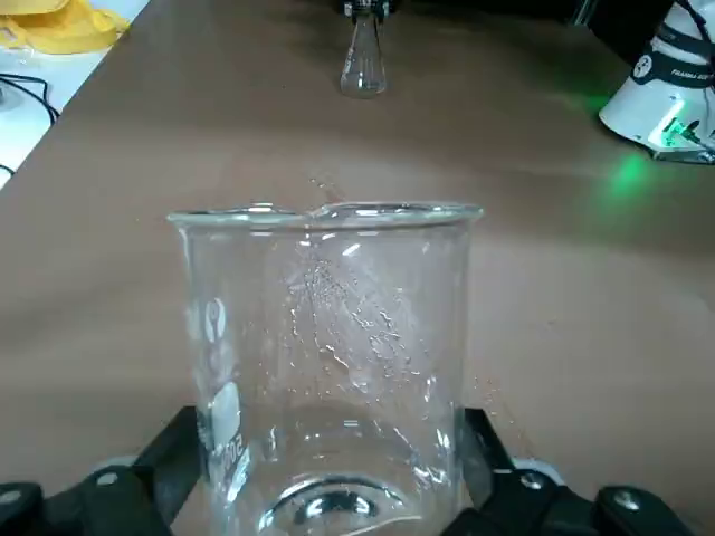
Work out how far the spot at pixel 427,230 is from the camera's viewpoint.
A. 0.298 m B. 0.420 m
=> A
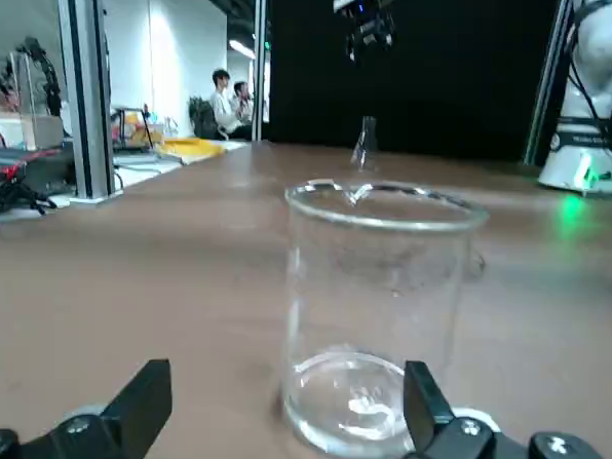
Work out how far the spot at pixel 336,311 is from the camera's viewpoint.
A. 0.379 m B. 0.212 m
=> B
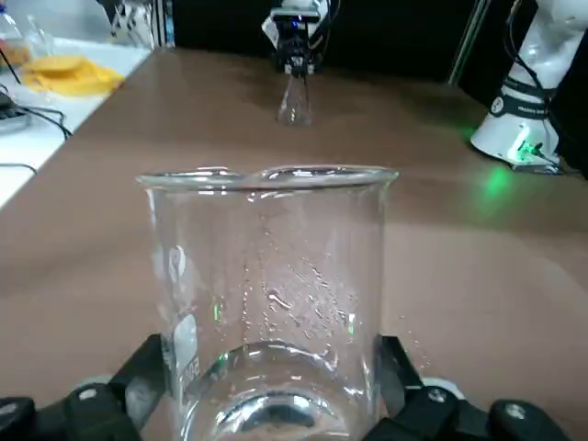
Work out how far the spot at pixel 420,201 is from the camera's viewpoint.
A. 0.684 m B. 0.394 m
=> A
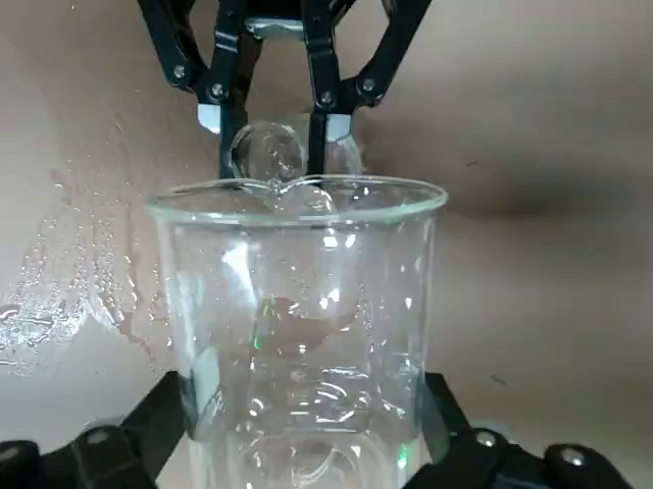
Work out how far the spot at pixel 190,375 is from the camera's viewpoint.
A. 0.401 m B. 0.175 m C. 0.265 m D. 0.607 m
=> B
